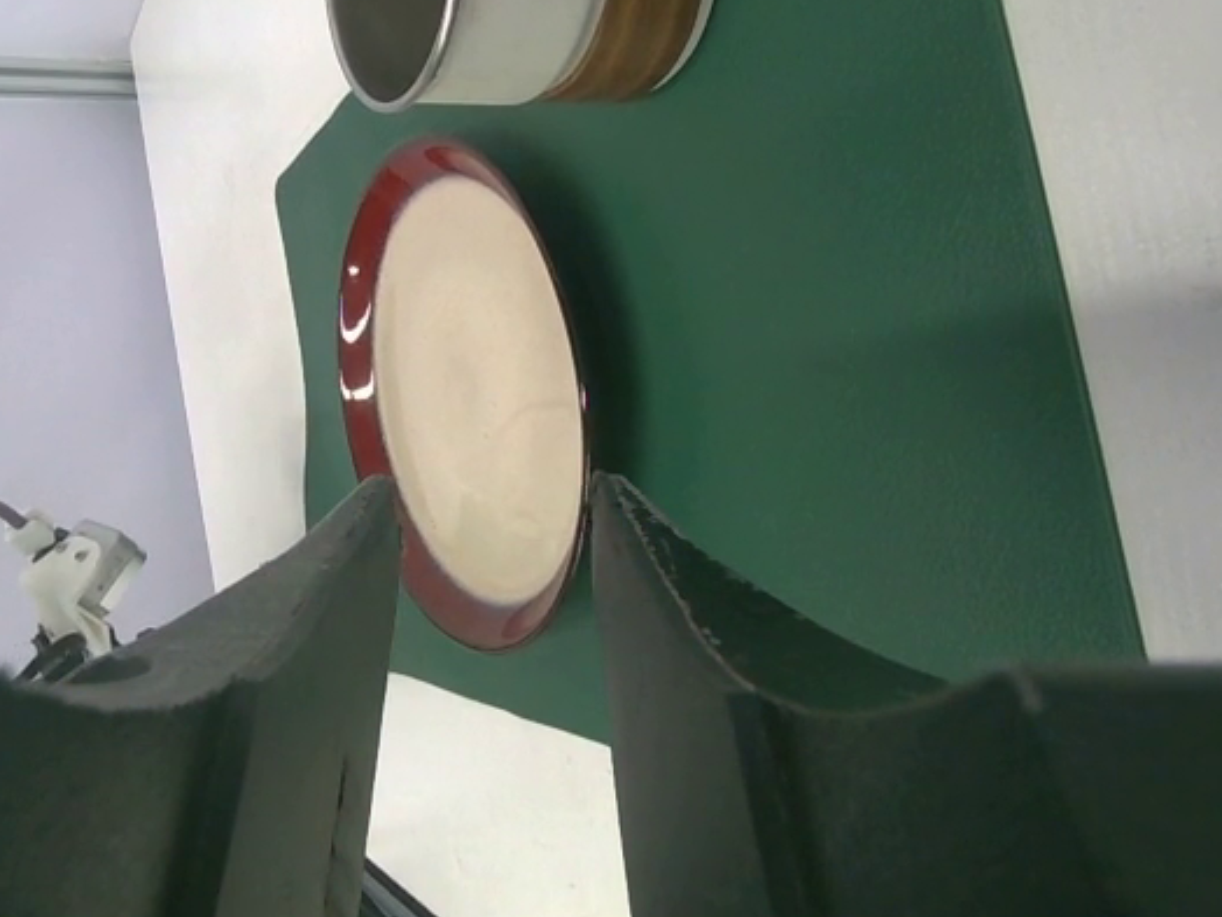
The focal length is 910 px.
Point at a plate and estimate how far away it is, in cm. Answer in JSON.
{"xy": [462, 395], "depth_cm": 37.2}
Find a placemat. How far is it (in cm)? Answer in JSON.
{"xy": [798, 239], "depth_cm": 23.0}
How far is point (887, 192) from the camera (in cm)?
20.7
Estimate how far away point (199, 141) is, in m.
0.721
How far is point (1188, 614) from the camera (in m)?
0.165
